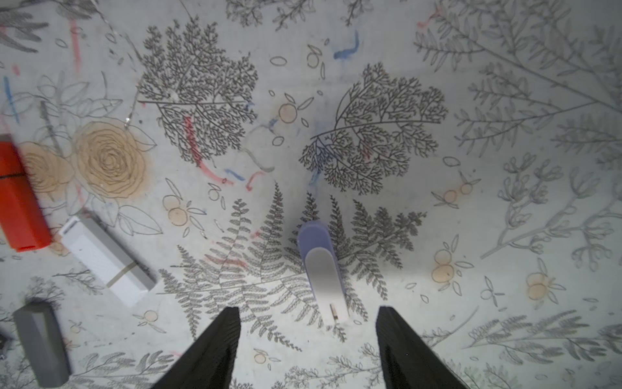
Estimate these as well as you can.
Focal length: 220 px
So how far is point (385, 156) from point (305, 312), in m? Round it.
approximately 0.10 m
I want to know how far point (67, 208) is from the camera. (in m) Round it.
approximately 0.12 m
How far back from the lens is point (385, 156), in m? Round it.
approximately 0.11 m
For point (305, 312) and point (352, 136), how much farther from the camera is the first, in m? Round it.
approximately 0.02 m
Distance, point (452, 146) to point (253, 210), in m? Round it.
approximately 0.11 m
